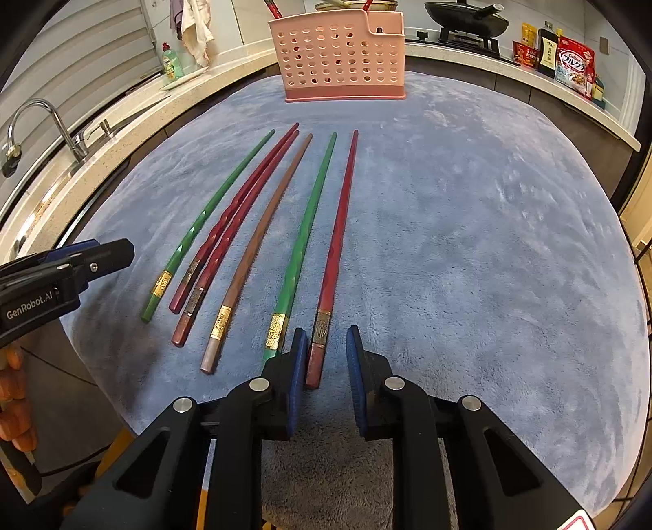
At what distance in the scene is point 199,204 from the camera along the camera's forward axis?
0.201 meters

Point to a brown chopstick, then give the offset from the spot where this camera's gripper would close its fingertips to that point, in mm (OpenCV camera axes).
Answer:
(257, 239), offset (-48, -59, 35)

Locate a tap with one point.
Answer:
[62,130]

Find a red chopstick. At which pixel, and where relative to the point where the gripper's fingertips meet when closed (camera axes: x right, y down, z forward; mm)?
(335, 248), offset (4, -52, 25)

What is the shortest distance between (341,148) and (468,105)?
254 millimetres

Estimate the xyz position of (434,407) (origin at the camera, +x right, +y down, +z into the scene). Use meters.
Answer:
(0.035, 0.044, 0.069)

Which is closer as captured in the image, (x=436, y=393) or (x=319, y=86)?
(x=436, y=393)

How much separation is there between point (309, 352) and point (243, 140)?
26.0 centimetres

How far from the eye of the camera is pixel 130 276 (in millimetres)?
167

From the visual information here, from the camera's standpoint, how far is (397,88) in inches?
11.14

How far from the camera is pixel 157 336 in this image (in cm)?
13.5

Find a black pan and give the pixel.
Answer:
(468, 18)

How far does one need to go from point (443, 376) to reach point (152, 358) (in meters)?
0.171

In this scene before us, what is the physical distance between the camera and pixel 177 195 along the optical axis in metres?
0.218

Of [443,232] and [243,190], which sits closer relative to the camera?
[443,232]

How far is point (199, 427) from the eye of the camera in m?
0.060

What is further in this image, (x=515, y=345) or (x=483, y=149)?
(x=483, y=149)

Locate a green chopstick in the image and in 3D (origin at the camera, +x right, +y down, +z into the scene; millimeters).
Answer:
(205, 212), at (-102, -52, 191)

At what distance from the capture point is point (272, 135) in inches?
10.03

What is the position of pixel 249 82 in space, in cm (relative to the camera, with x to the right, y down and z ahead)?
(-21.8, -53.4, 53.0)

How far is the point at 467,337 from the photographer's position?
0.115 meters

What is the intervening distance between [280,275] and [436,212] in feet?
0.377
